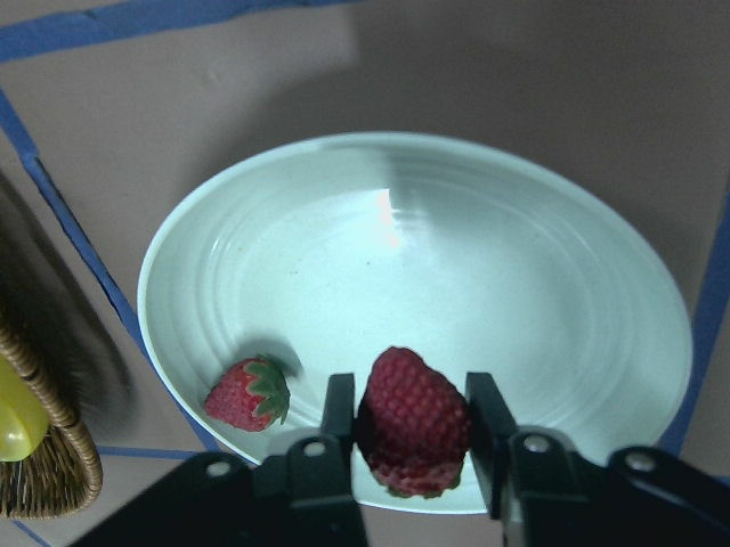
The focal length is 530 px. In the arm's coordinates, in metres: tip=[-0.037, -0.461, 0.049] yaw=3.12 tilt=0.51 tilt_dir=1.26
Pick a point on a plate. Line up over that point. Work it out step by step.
Plate: at (333, 250)
Going straight down, the gripper lands at: (412, 401)
Gap right in the picture ≈ -0.033 m
Gap up in the picture ≈ 0.018 m
Picture right, in the arm's axes = (cos(yaw), sin(yaw)) = (cos(3.12), sin(3.12)) = (-1.000, 0.022)
Picture up, in the arm's axes = (-sin(yaw), cos(yaw)) = (-0.022, -1.000)
Move = gap right × picture right + gap up × picture up = -0.033 × (-1.000, 0.022) + 0.018 × (-0.022, -1.000) = (0.033, -0.019) m
Goal = tip + move = (-0.037, -0.461) + (0.033, -0.019) = (-0.004, -0.480) m
Distance to move = √(0.033² + (-0.019)²) = 0.038 m
Lined up before the move (within 0.02 m)? 0.038 ≥ 0.02, so no
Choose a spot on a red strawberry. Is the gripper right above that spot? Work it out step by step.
Red strawberry: at (414, 424)
Going straight down, the gripper lands at: (412, 401)
Gap right in the picture ≈ 0.003 m
Gap up in the picture ≈ 0.023 m (as if seen from straight overhead; perspective puts the point's pixel below the landing spot)
Picture right, in the arm's axes = (cos(yaw), sin(yaw)) = (cos(3.12), sin(3.12)) = (-1.000, 0.022)
Picture up, in the arm's axes = (-sin(yaw), cos(yaw)) = (-0.022, -1.000)
Move = gap right × picture right + gap up × picture up = 0.003 × (-1.000, 0.022) + 0.023 × (-0.022, -1.000) = (-0.004, -0.023) m
Goal = tip + move = (-0.037, -0.461) + (-0.004, -0.023) = (-0.041, -0.484) m
Distance to move = √((-0.004)² + (-0.023)²) = 0.023 m
Lined up (within 0.02 m)? 0.023 ≥ 0.02, so no
